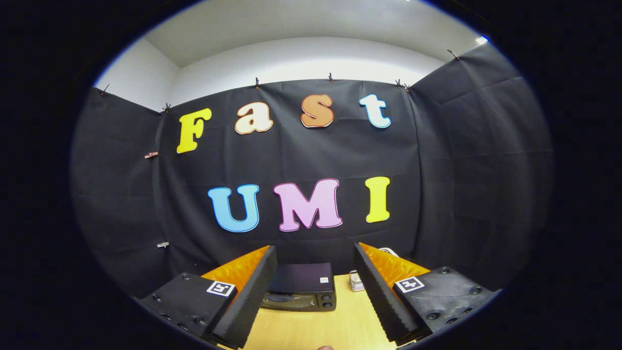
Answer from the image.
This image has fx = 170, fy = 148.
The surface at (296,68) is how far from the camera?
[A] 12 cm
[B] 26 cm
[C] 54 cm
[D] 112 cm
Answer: D
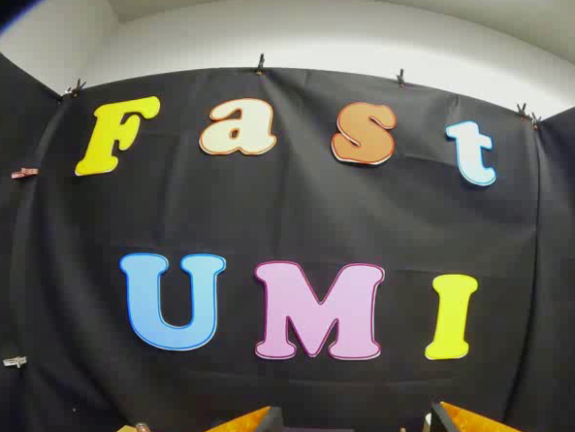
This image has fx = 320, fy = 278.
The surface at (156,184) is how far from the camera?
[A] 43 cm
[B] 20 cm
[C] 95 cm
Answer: C
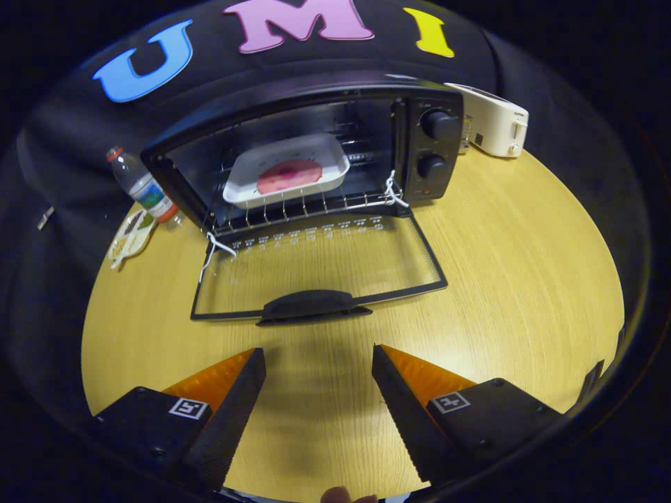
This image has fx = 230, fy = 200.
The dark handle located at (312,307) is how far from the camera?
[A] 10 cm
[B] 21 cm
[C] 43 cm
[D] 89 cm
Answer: B
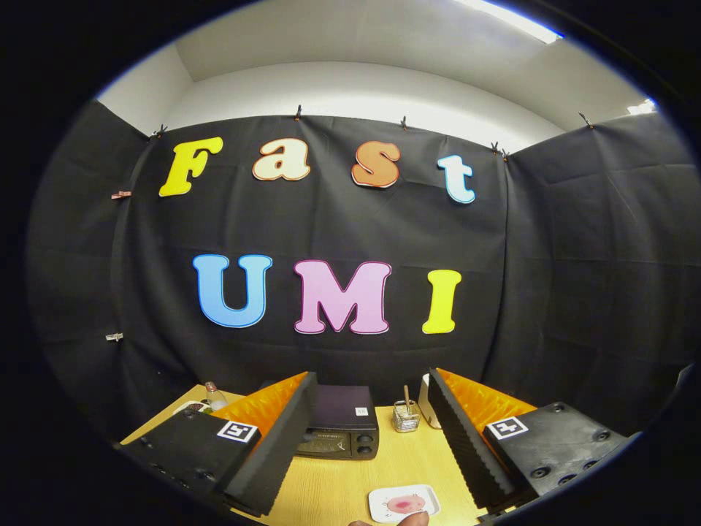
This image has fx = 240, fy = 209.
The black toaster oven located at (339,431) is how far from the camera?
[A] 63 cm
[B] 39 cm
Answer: B
